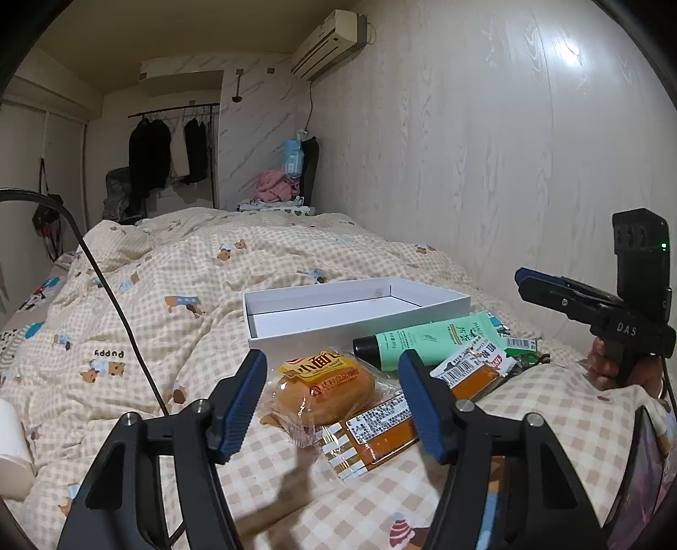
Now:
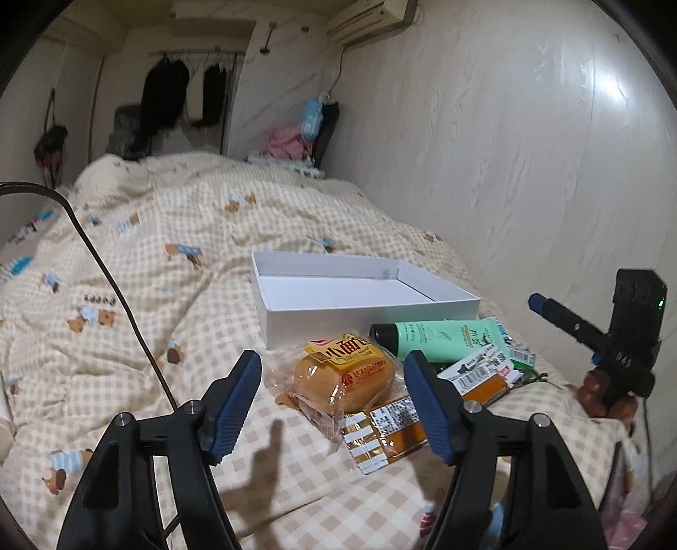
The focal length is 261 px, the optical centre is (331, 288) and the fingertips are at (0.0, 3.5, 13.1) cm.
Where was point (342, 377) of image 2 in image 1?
[310, 389]
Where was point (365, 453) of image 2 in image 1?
[343, 462]
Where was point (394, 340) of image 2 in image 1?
[377, 351]
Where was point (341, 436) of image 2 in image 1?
[319, 447]
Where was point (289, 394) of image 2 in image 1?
[272, 414]
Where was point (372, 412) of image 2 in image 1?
[347, 422]
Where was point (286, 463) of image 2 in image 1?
[269, 477]
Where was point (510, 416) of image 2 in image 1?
[503, 413]
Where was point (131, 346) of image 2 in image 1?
[141, 392]
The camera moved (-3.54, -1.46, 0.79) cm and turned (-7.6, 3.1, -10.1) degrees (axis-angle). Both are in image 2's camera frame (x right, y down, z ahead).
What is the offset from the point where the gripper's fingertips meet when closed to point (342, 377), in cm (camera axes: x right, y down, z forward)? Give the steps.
In image 1: (310, 389)
Lens distortion: small
With the camera's turn undone = (310, 389) rotated by (7.6, -3.1, 10.1) degrees = (283, 345)
Parallax in x = 283 - 342 = -59 px
Pixels from centre = 283 - 331 = -48 px
Depth = (focal length * move right - pixels from centre * move ahead) / parallax = (261 * (-3.54) - (-48) * 0.79) / (-59) = (-923.94 - (-37.92)) / (-59) = -886.02 / (-59) = 15.0 cm
Right of the camera: about 0.6 cm
Down from the camera: about 5.3 cm
Offset = (right, down, depth) - fingertips = (0.6, 5.3, 15.0) - (0.0, 3.5, 13.1) = (0.6, 1.8, 1.9) cm
Would the fingertips close on that exact spot? no
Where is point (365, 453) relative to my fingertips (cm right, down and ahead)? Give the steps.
In image 1: (343, 462)
Lens distortion: too large to triangulate
Depth: about 12.7 cm
Right of the camera: about 1.9 cm
Down from the camera: about 9.5 cm
Offset = (right, down, depth) - fingertips = (1.9, 9.5, 12.7) - (0.0, 3.5, 13.1) = (1.9, 6.0, -0.4) cm
Would the fingertips close on that exact spot? no
